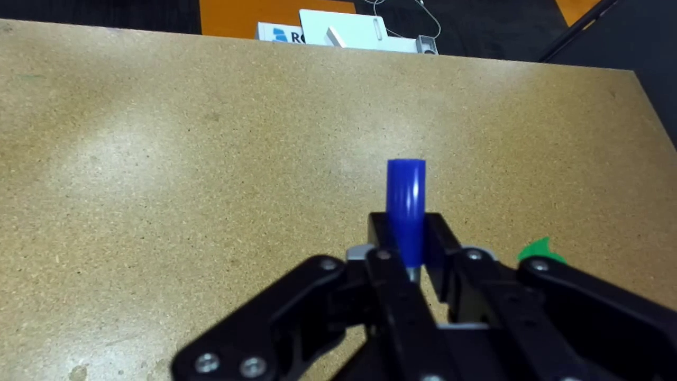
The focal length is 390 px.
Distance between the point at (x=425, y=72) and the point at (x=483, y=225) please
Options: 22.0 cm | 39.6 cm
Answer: 22.0 cm
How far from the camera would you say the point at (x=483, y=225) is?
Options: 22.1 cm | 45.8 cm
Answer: 45.8 cm
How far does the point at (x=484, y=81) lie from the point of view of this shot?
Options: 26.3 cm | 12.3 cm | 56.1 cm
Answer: 56.1 cm
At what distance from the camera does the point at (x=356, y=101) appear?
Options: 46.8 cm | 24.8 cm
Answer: 46.8 cm
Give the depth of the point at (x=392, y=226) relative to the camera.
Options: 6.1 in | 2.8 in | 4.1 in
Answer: 6.1 in
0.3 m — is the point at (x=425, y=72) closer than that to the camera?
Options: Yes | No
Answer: No
